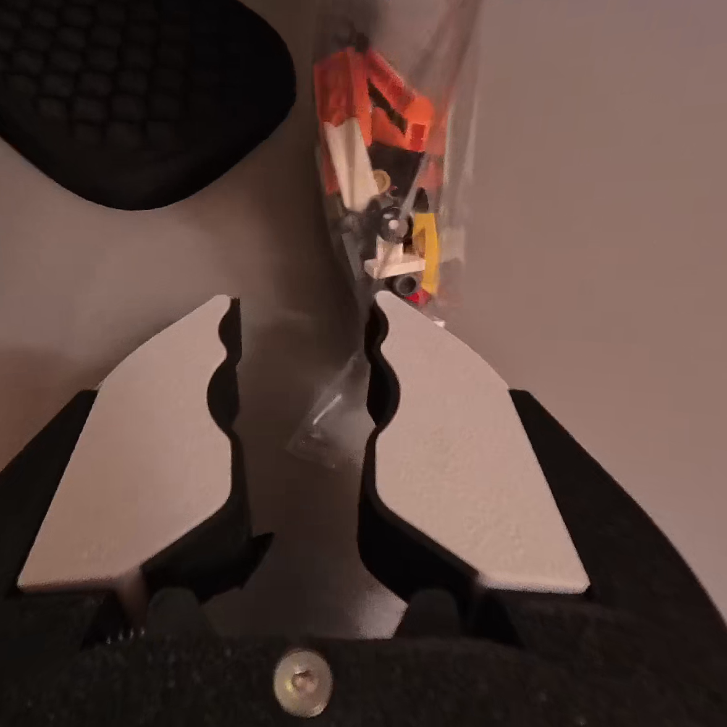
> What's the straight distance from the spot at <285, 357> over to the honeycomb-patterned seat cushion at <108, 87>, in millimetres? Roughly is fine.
145
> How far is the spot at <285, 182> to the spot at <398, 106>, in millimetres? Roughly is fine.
102
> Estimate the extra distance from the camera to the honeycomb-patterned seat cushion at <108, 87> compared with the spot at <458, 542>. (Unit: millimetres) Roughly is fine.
129
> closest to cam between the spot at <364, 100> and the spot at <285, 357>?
spot at <364, 100>
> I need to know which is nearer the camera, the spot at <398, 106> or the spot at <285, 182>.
spot at <398, 106>
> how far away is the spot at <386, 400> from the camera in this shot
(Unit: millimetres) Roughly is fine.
101
